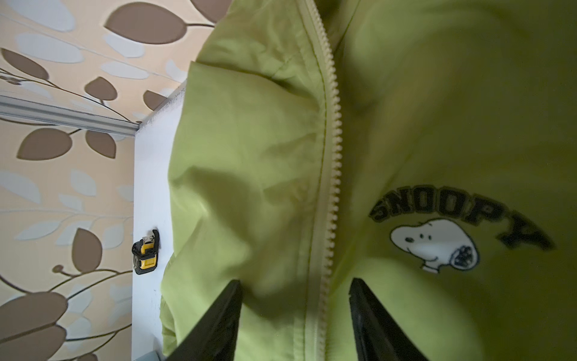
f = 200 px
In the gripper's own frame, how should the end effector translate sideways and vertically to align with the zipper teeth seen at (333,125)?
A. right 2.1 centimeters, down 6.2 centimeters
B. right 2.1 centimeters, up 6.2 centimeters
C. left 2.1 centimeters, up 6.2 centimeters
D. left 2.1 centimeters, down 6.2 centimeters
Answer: B
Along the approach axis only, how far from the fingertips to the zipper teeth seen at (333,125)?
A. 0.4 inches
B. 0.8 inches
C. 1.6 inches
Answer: C
